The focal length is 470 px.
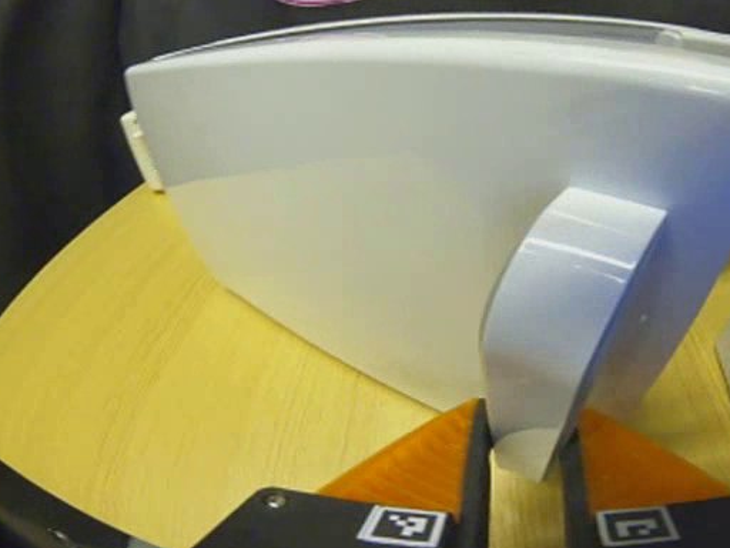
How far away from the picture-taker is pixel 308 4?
0.611 m

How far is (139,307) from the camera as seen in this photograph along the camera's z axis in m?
0.411

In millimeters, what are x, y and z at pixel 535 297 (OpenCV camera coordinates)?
(29, 5, 75)

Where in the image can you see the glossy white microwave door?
(412,197)

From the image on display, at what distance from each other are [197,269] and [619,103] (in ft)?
1.442

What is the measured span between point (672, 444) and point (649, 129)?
0.784 feet

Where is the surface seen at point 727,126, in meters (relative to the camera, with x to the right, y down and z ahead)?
(0.057, -0.028, 0.053)

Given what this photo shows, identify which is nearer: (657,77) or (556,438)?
(657,77)

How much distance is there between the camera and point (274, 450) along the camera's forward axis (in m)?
0.266

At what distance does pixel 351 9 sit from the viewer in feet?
1.954

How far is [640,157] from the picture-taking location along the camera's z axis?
6.9cm

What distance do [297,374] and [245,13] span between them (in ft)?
2.224

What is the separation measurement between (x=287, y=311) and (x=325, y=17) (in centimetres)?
58.0

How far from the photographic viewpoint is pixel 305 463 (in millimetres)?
255

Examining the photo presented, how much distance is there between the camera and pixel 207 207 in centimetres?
25.1

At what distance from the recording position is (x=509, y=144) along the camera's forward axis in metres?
0.087

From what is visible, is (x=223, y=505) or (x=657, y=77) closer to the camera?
(x=657, y=77)

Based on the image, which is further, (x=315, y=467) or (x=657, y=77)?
(x=315, y=467)
